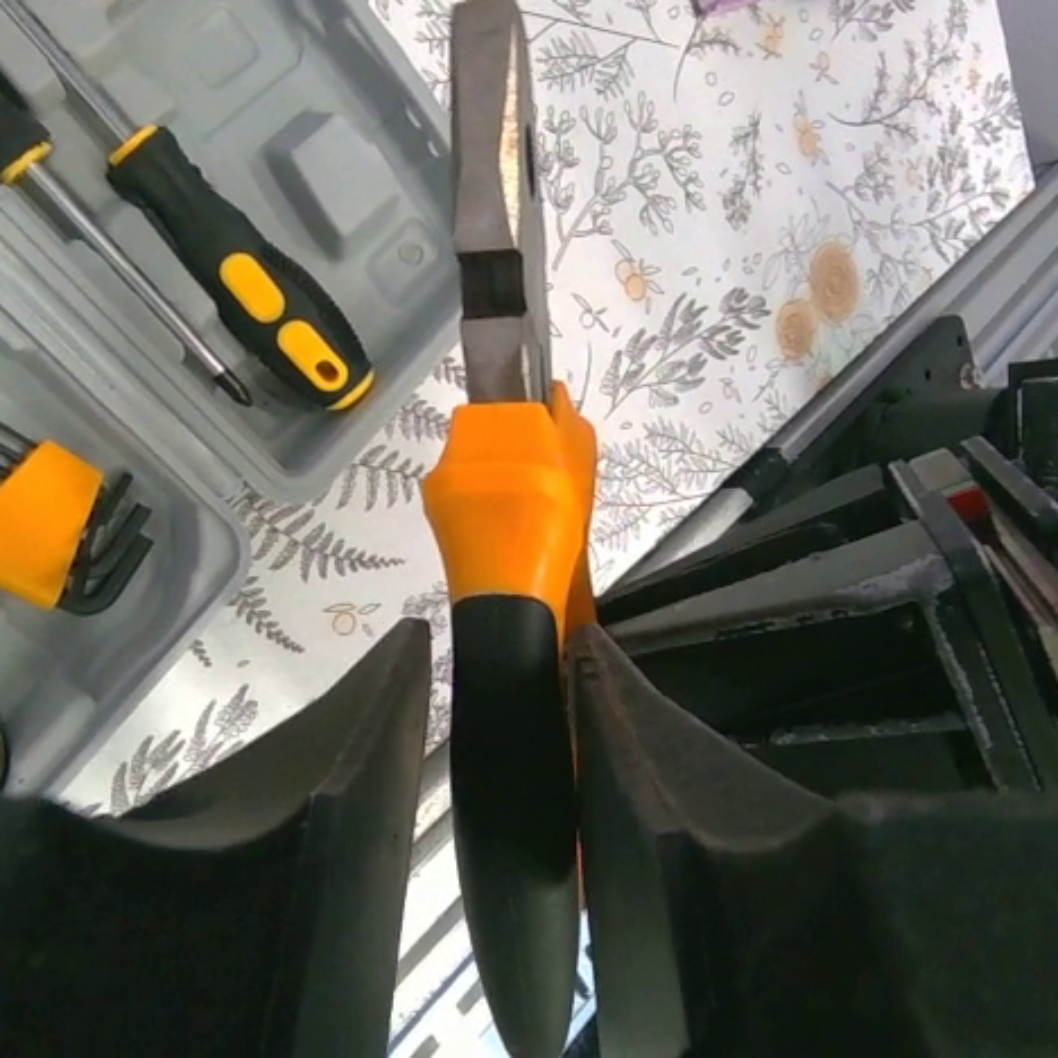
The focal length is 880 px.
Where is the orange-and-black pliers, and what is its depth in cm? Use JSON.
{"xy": [514, 482], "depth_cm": 12.0}
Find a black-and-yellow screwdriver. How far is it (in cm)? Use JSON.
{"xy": [276, 310], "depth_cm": 22.7}
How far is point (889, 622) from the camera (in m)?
0.130
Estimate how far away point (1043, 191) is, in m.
0.561
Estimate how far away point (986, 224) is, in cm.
51.6
